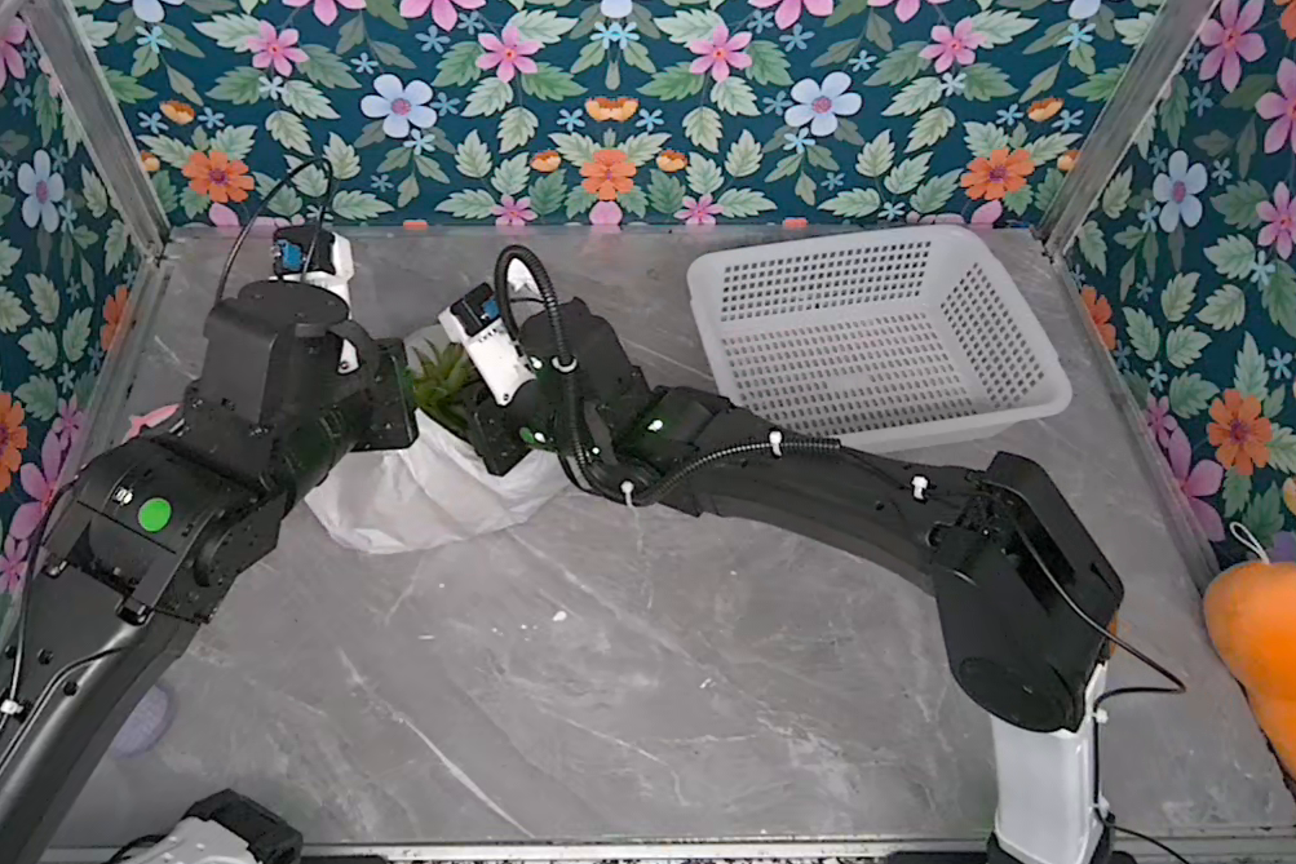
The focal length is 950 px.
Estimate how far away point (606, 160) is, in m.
1.18
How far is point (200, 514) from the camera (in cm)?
43.0
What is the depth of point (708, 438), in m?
0.64
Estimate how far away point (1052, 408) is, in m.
0.94
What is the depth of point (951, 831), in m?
0.80
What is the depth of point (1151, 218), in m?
1.08
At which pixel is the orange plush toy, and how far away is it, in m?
(1285, 636), 0.822 m
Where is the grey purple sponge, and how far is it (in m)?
(146, 723), 0.816 m
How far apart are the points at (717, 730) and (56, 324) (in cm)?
82.2
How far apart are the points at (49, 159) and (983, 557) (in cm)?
100.7
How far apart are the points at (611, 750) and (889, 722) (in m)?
0.25
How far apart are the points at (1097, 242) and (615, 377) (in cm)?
83.2
